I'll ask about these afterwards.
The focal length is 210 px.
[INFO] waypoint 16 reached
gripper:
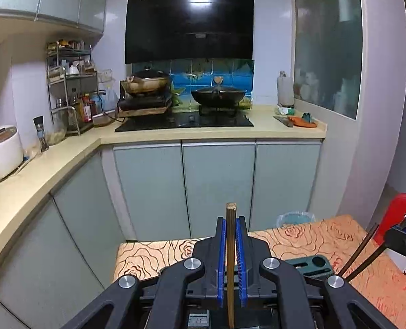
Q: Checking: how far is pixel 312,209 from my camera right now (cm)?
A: 112.0 centimetres.
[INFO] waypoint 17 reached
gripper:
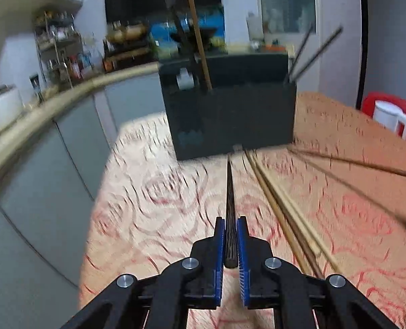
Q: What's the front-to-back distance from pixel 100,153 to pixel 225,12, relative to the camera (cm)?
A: 22.7 centimetres.
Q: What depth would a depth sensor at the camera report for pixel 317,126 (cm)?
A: 40.1 centimetres.
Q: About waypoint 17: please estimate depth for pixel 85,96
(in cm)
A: 93.9 centimetres.
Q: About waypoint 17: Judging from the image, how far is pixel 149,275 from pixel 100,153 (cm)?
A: 105.8 centimetres.
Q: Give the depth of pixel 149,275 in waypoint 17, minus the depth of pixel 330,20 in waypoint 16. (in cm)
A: -56.0 centimetres.
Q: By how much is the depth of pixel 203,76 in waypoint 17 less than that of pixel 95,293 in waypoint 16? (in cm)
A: 46.3 centimetres.
